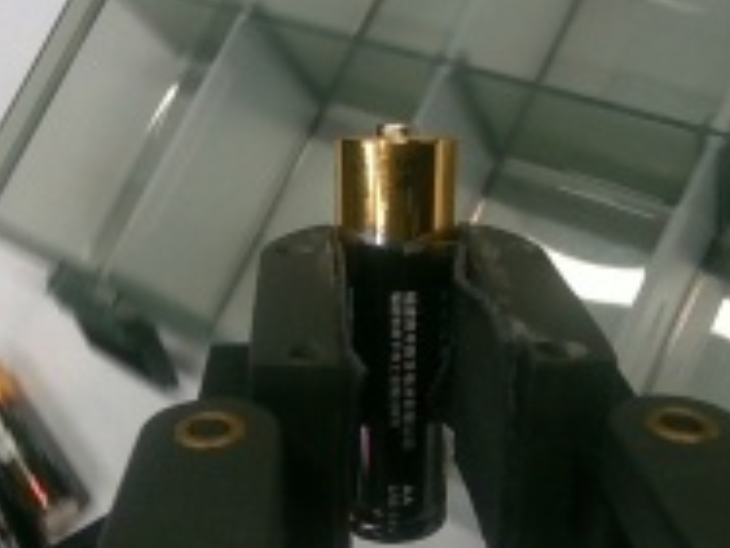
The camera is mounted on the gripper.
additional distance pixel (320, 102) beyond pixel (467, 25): 5.3 centimeters
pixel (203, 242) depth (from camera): 18.9 centimeters
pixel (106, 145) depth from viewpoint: 22.0 centimeters
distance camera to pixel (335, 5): 20.1 centimeters
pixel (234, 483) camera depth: 6.7 centimeters
